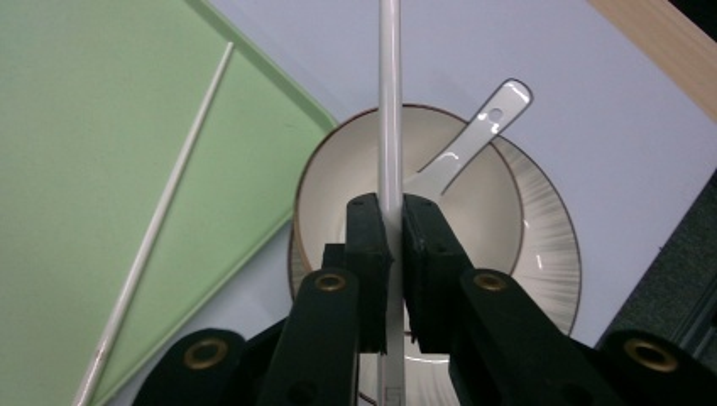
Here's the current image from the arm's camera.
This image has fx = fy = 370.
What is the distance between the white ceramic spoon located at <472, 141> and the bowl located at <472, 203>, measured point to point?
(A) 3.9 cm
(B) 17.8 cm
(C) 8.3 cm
(A)
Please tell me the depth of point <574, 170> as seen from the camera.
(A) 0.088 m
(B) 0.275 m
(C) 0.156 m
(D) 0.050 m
(B)
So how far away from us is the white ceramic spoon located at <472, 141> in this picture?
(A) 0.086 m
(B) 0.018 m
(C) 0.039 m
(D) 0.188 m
(D)
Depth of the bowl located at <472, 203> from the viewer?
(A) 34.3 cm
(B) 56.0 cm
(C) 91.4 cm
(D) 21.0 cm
(D)
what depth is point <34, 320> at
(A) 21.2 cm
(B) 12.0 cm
(A)
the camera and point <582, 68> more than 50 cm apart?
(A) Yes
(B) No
(B)
